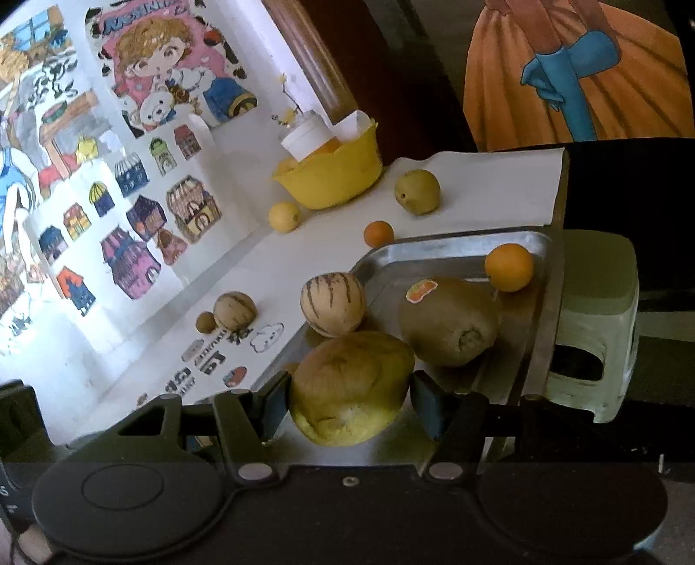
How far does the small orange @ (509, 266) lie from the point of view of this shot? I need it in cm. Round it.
The small orange @ (509, 266) sits about 19 cm away.
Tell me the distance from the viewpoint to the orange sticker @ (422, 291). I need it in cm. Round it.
Somewhere near 18 cm.
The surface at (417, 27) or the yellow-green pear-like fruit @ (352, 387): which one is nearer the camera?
The yellow-green pear-like fruit @ (352, 387) is nearer the lens.
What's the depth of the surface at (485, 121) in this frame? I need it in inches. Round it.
That's 25 in.
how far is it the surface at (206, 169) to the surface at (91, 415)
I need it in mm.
About 462 mm apart.
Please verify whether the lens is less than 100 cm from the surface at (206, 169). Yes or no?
yes
